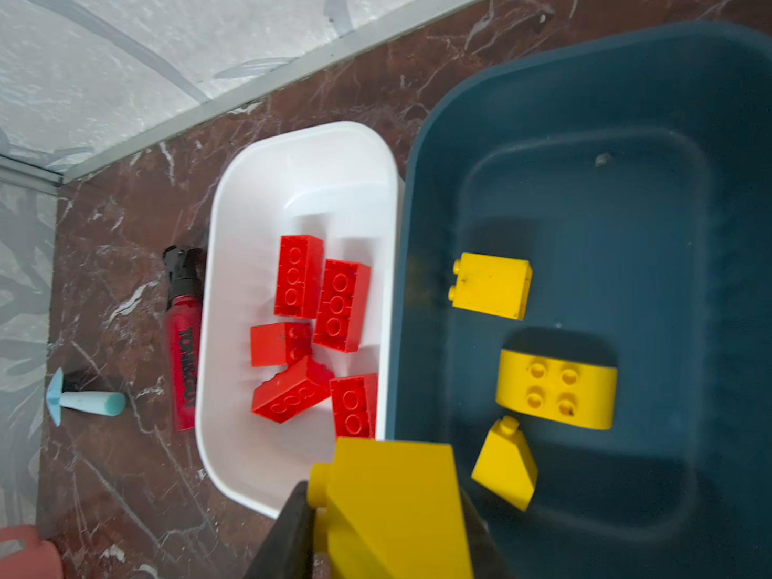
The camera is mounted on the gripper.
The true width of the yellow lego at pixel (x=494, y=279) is 4.1cm.
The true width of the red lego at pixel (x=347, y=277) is 3.7cm.
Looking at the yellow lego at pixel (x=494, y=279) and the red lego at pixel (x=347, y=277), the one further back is the red lego.
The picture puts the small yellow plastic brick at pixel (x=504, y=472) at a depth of 19.8cm.
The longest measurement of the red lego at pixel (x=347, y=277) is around 6.4cm.
